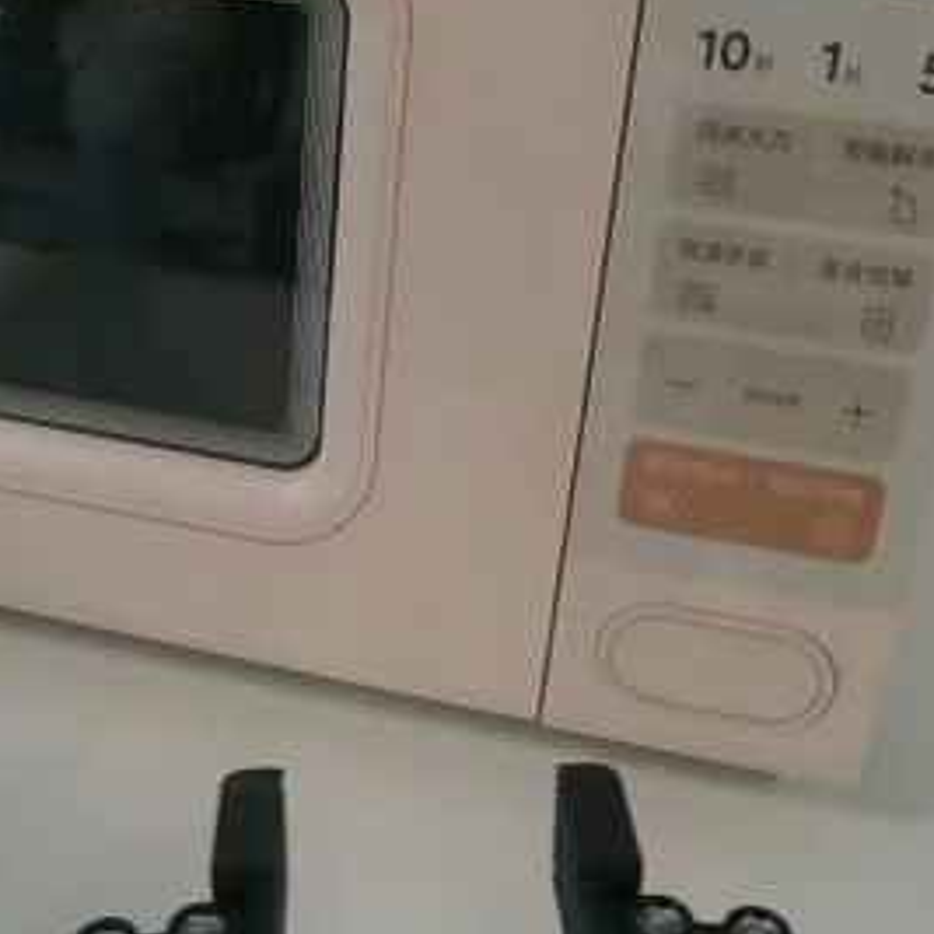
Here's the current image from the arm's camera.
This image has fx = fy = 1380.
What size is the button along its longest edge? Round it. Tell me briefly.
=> Physically, the button is about 6 centimeters in length.
